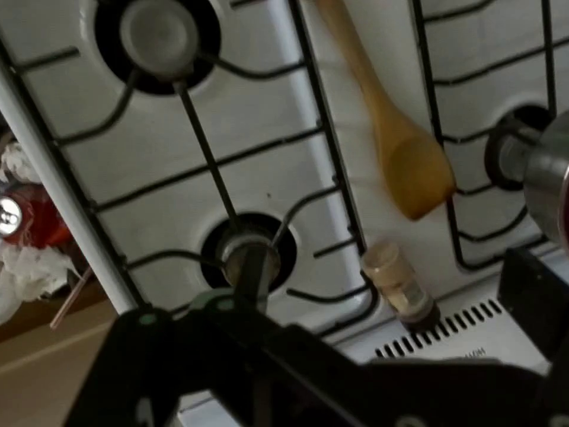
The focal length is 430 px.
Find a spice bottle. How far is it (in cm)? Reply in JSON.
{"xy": [387, 267], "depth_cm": 42.3}
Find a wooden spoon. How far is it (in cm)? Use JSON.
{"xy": [416, 171], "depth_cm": 43.2}
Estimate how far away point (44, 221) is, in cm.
61.4
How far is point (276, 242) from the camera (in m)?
0.45
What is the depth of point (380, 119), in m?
0.40
